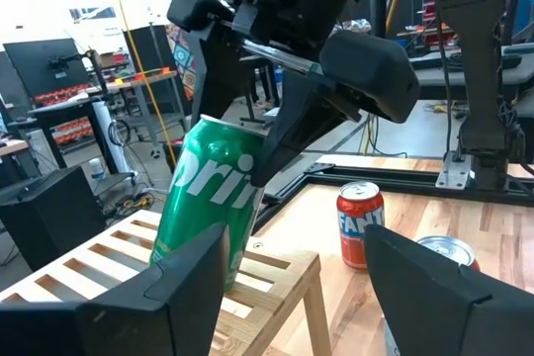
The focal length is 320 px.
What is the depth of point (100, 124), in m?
3.180
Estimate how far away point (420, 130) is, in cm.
330.4
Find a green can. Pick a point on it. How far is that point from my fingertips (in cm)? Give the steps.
Where the fingertips would meet: at (297, 237), depth ≈ 11.0 cm
Green can: at (213, 196), depth ≈ 20.3 cm
Forward = object depth - fingertip depth = 20.3 - 11.0 = 9.3 cm
Right of the fingertips ≈ -4.5 cm
Down from the fingertips ≈ -0.9 cm
Total distance = sqrt(forward^2 + right^2 + down^2) = sqrt(9.3^2 + (-4.5)^2 + (-0.9)^2) = 10.4 cm
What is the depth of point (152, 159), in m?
3.971
